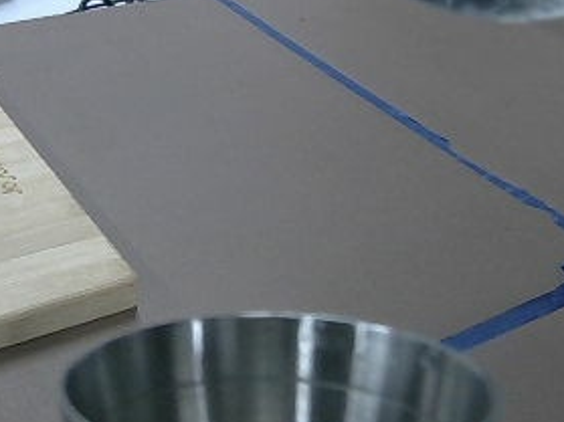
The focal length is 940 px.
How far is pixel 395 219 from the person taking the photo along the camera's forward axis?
20.00 inches

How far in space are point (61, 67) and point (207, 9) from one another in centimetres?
15.4

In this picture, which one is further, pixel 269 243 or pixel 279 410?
pixel 269 243

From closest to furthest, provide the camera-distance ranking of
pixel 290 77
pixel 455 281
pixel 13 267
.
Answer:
pixel 13 267 → pixel 455 281 → pixel 290 77

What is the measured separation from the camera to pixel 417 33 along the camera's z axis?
0.722 metres

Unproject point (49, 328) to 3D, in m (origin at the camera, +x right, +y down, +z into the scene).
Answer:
(-0.099, 0.050, 0.394)

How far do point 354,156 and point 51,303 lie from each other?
22.9 centimetres

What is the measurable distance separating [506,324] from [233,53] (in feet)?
0.971

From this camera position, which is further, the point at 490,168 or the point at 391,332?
the point at 490,168

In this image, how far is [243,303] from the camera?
0.433m

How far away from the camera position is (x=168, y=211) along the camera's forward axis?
0.486 meters

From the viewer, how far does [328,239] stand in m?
0.484

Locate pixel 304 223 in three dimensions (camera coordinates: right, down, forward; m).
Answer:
(0.011, 0.006, 0.493)

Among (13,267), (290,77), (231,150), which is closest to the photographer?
(13,267)

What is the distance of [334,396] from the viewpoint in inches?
5.97

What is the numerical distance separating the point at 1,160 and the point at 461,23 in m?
0.414

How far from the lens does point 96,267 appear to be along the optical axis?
41.2 cm

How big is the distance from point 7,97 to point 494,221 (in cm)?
29.5

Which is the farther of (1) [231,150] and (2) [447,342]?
(1) [231,150]

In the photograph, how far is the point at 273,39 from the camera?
68.5 centimetres

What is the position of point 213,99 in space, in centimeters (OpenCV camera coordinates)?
(-4.4, -7.1, 59.4)

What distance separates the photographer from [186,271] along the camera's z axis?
0.447 m

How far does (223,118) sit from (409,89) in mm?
138
